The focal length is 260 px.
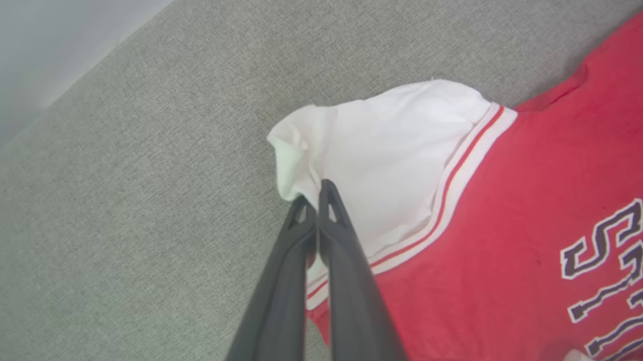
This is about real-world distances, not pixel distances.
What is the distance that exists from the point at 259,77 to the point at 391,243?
13.3cm

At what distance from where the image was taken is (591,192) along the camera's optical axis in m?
0.15

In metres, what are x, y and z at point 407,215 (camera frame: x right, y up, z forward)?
(0.051, -0.020, 0.154)

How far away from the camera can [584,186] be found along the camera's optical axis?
0.15 metres

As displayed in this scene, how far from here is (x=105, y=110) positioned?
6.97 inches

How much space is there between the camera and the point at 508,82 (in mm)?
163

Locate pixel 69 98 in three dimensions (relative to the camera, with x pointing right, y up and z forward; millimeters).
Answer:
(-178, 58, 180)

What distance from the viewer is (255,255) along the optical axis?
0.551 ft

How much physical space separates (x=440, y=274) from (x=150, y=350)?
0.19 meters

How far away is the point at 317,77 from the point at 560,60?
16.3 centimetres

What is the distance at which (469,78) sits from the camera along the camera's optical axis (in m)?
0.16

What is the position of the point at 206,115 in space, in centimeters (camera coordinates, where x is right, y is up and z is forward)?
(-7.5, 4.3, 17.1)

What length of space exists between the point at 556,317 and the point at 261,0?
0.28 m

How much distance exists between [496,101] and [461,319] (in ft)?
0.45

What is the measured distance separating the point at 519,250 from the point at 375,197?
0.312 feet

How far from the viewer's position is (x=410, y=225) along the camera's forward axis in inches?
6.09

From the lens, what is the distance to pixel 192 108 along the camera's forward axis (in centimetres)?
17.2

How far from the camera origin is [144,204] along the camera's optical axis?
0.17m
